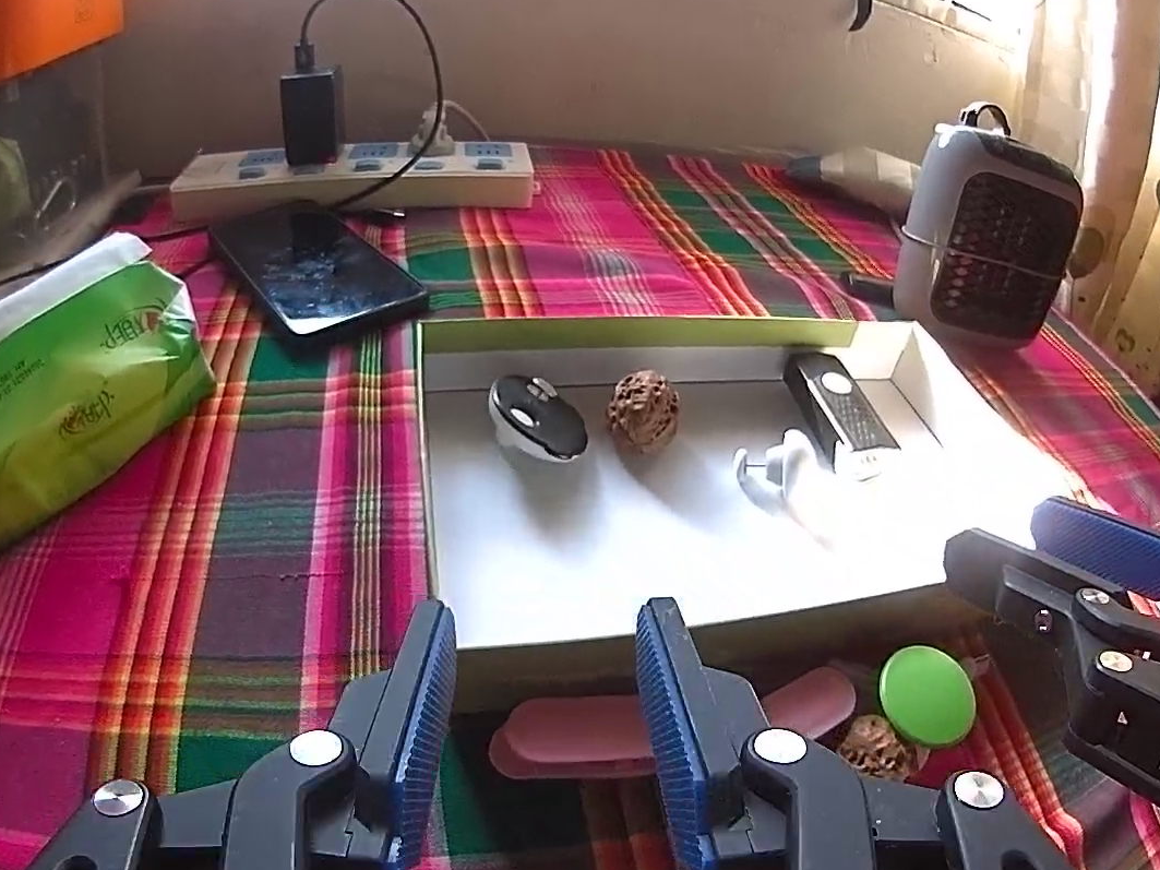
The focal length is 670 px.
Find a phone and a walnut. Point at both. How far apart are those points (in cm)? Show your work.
Phone: at (317, 273), depth ≈ 31.4 cm
Walnut: at (641, 413), depth ≈ 23.0 cm
Gap across the image ≈ 16.4 cm
Depth gap = 31.4 − 23.0 = 8.4 cm
Straight-line distance = √(gap across the image² + depth gap²) = √(16.4² + 8.4²) = 18.4 cm
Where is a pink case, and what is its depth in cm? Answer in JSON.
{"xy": [567, 733], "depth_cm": 14.5}
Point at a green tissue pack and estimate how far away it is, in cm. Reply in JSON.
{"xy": [55, 393], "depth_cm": 19.2}
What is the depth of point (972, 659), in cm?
17.2
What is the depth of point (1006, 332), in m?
0.324
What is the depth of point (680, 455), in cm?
24.6
